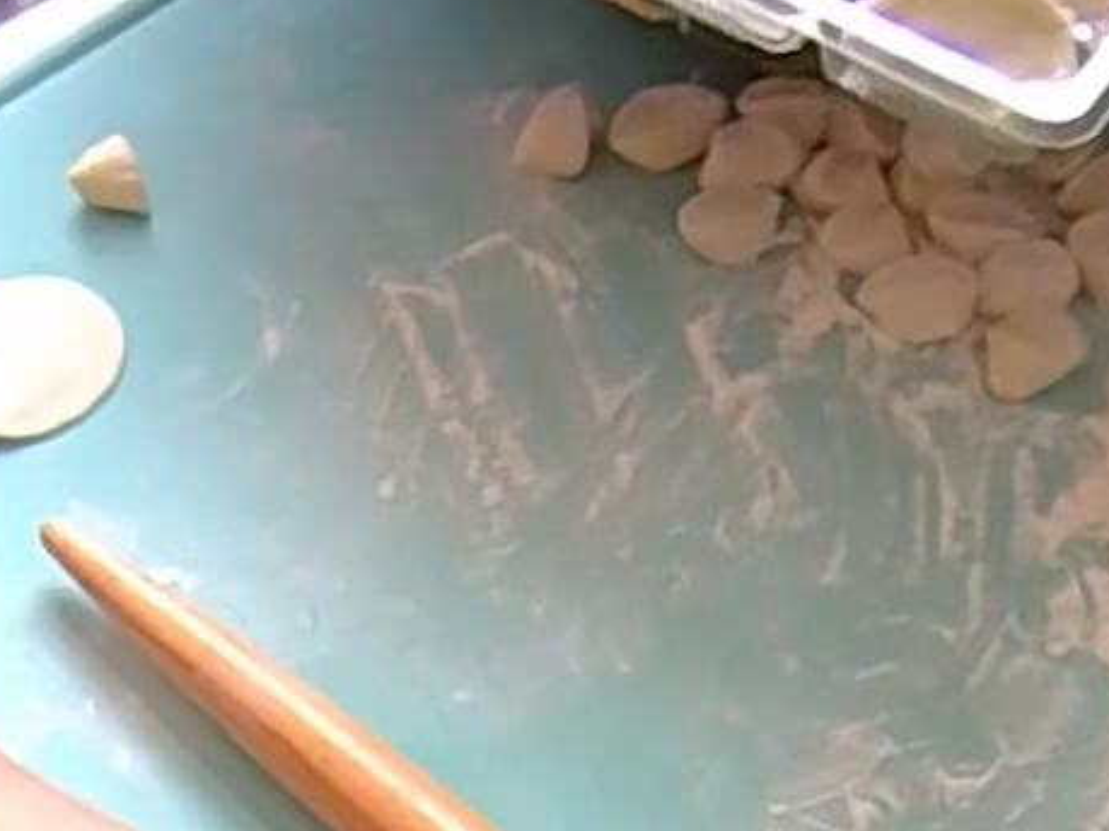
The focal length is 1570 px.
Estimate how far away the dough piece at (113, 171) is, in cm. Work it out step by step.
Endpoints: (116, 134), (116, 216)
True span ≈ 2.6 cm
Apparent span = 216 - 134 = 82 px
Depth = focal length * true span / apparent span = 1570 * 2.6 / 82 = 49.8 cm
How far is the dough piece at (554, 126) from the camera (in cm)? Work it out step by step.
Endpoints: (565, 83), (564, 181)
True span ≈ 3.2 cm
Apparent span = sqrt((565 - 564)^2 + (181 - 83)^2) = 98 px
Depth = focal length * true span / apparent span = 1570 * 3.2 / 98 = 51.3 cm
